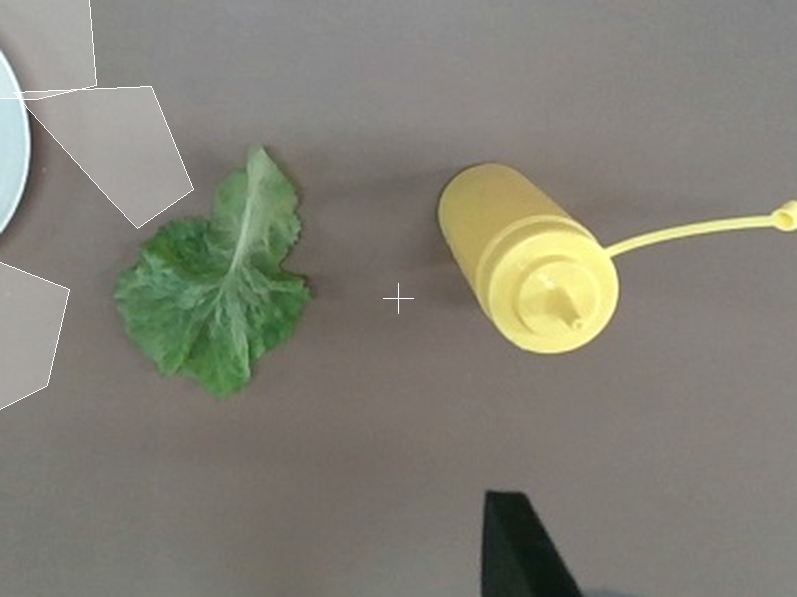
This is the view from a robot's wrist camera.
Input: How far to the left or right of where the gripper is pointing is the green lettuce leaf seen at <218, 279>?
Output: 4 cm left
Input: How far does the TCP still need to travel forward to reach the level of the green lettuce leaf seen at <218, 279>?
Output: 39 cm
